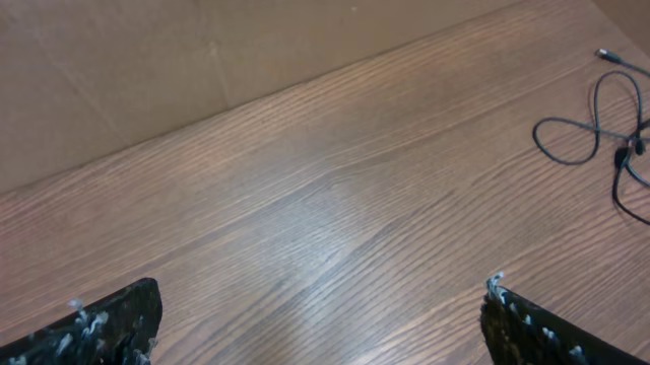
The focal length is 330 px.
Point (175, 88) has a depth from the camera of 408 millimetres.
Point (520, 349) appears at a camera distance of 80 millimetres.
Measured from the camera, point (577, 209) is 483 millimetres away.
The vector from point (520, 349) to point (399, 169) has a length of 410 millimetres.
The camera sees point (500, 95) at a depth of 546 millimetres.
